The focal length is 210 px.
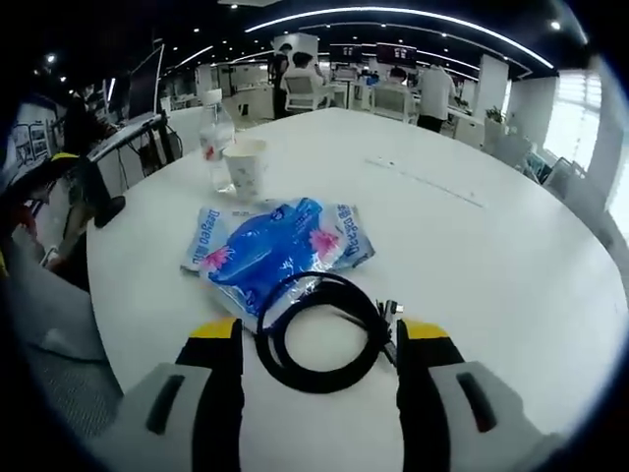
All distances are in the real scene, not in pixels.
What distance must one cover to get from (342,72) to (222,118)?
145.66 inches

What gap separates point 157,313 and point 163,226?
0.524 feet

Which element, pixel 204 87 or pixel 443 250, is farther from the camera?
pixel 204 87

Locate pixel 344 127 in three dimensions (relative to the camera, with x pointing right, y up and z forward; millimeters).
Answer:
(91, 367, 657)

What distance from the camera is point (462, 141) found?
215.2 centimetres

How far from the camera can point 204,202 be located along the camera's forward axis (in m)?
0.314

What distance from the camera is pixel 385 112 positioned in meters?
2.055

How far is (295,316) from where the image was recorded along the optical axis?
7.06 inches

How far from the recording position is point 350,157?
450mm

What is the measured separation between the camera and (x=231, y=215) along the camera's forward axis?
27.3 cm

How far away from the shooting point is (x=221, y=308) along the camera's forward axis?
0.181m

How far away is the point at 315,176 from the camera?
376 millimetres

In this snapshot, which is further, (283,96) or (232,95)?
(232,95)

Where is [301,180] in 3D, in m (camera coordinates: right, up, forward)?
(-0.031, 0.094, 0.366)

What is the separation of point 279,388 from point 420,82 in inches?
112.33

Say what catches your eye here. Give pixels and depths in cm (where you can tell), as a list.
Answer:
- worktop (472,256): 23.6 cm
- blue packet (275,248): 18.3 cm
- coiled black cable (322,332)

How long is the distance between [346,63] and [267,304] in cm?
392.0

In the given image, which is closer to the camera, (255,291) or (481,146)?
(255,291)
